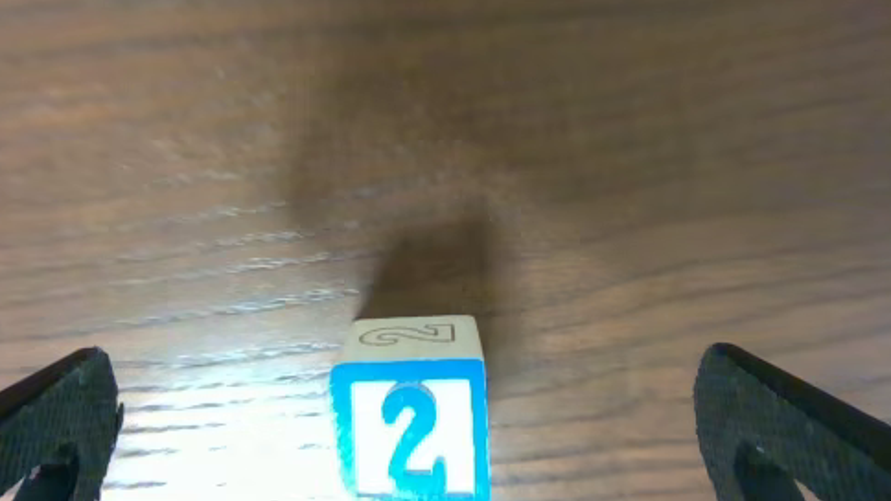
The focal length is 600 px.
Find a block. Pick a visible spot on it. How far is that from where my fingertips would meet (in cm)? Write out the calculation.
Where the fingertips would meet: at (396, 393), depth: about 9.5 cm
Block: at (409, 371), depth: about 11.0 cm
Forward = object depth - fingertip depth = 11.0 - 9.5 = 1.5 cm
Right of the fingertips: about 0.2 cm
Down from the fingertips: about 0.1 cm
Straight-line distance = sqrt(forward^2 + right^2 + down^2) = sqrt(1.5^2 + 0.2^2 + 0.1^2) = 1.5 cm
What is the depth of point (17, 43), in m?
0.14
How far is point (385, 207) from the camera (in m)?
0.14
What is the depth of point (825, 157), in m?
0.13
